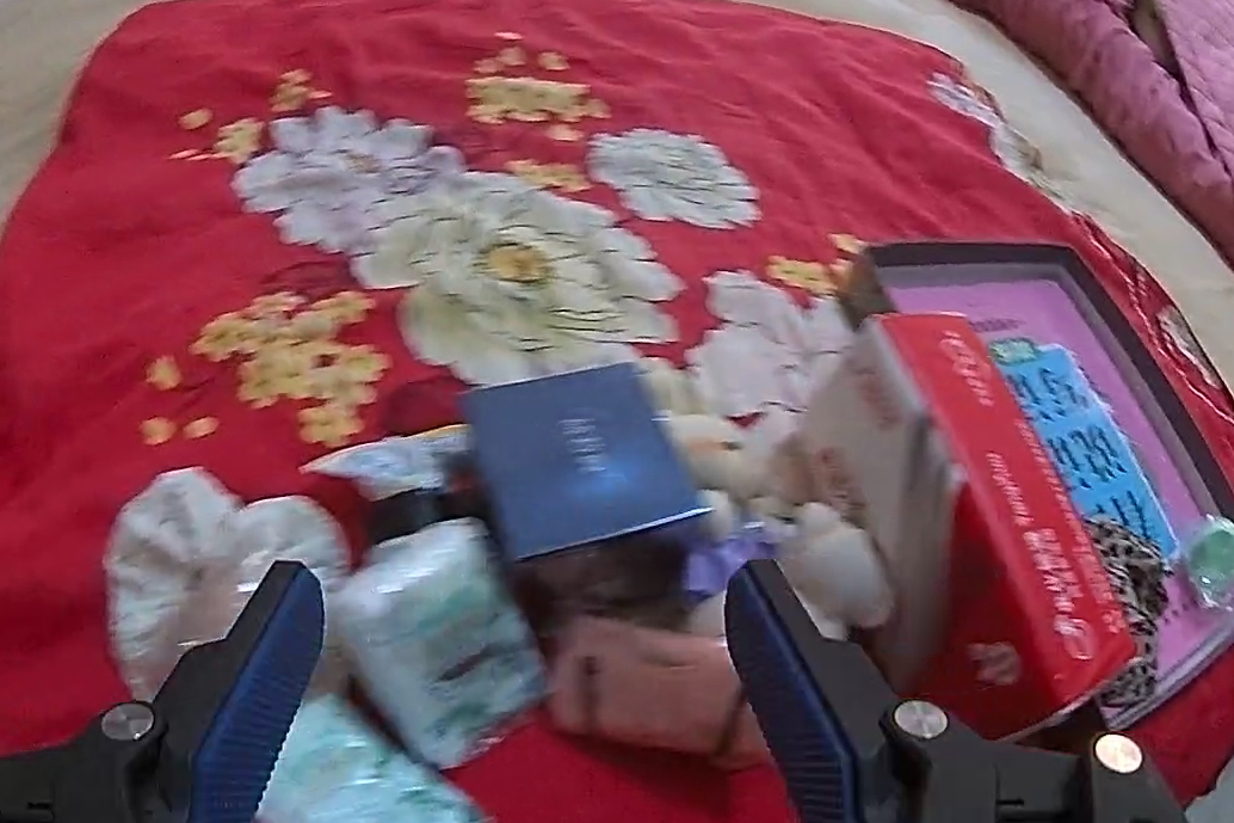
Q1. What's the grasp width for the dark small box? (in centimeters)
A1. 7.2 cm.

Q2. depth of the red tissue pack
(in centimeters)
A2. 20.8 cm.

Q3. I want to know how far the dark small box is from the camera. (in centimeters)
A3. 26.5 cm.

